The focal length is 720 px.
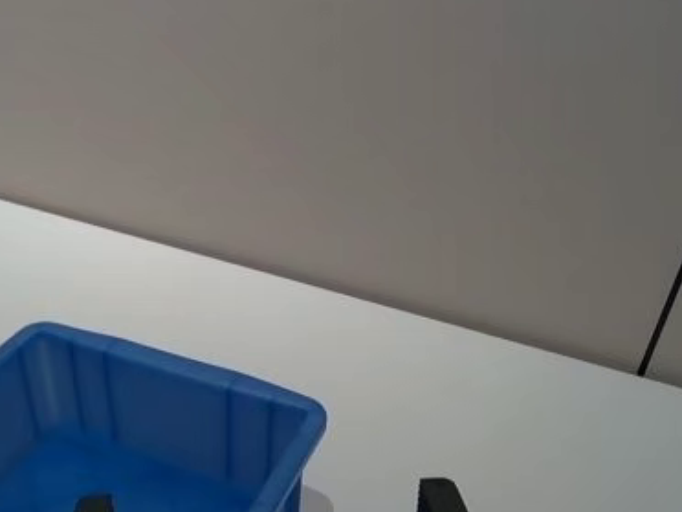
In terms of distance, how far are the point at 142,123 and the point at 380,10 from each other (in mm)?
215

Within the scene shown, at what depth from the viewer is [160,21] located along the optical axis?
21.05 inches

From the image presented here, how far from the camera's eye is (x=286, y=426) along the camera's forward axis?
0.350 meters

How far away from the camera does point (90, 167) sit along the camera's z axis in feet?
2.025

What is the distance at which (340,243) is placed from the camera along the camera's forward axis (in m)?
0.559

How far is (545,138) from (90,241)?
0.368 meters

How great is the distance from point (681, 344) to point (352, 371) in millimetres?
214

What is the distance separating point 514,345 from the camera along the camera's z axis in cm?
52.5

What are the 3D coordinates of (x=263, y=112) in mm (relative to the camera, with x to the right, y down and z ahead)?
(-58, -104, 537)

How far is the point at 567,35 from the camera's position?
17.55 inches

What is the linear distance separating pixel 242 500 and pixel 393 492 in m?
0.084

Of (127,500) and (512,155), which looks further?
(512,155)

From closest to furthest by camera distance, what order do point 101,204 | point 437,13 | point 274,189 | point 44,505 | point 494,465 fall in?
1. point 44,505
2. point 494,465
3. point 437,13
4. point 274,189
5. point 101,204

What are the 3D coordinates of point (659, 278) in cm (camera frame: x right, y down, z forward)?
(19.9, 1.5, 48.5)

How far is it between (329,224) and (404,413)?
0.548ft

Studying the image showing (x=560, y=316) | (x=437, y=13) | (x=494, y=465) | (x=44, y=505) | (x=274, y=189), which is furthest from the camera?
(x=274, y=189)

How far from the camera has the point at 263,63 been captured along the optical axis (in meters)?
0.521

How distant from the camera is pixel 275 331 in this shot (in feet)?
1.696

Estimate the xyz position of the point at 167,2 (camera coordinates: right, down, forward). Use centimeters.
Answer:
(-12.6, -18.2, 52.7)

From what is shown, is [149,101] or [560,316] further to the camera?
[149,101]

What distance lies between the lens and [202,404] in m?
0.362

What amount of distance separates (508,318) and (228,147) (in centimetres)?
24.4
